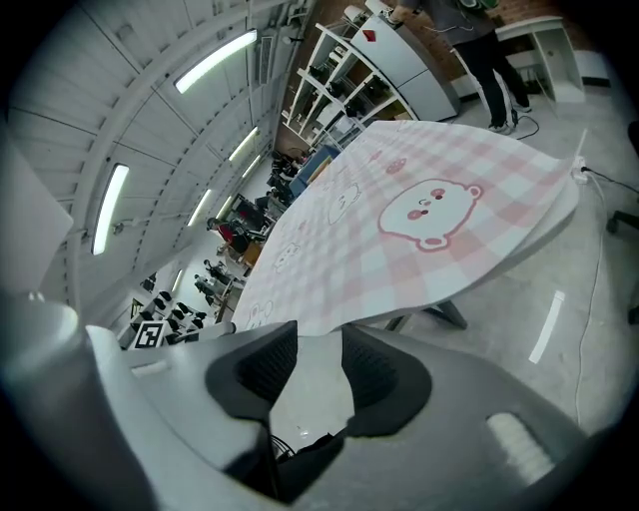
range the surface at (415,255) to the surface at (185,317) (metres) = 3.6
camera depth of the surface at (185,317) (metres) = 2.1
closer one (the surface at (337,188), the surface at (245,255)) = surface at (337,188)
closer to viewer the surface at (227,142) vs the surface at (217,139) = surface at (217,139)
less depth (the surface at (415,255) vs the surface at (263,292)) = surface at (415,255)
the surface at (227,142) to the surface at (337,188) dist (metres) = 4.7
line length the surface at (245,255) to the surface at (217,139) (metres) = 2.9
